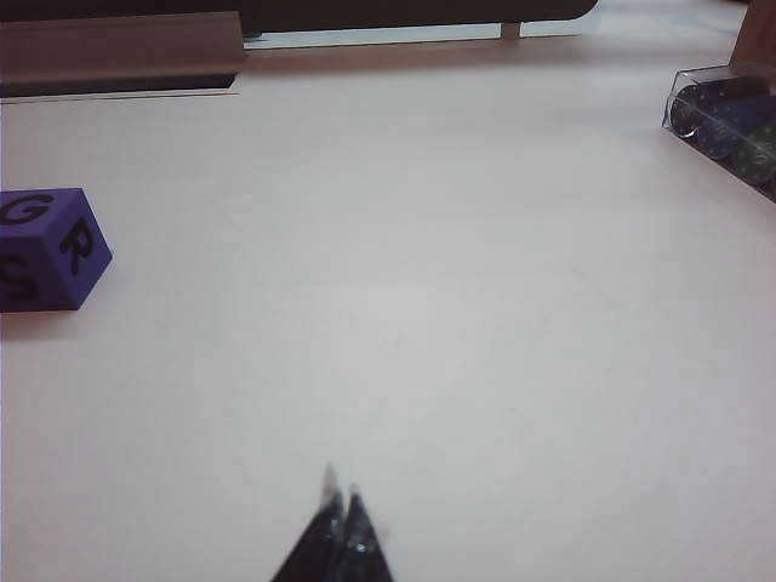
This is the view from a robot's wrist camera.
Q1. How far is the purple end block at (55, 255) from where the fingertips are, in inches?
A1. 10.5 inches.

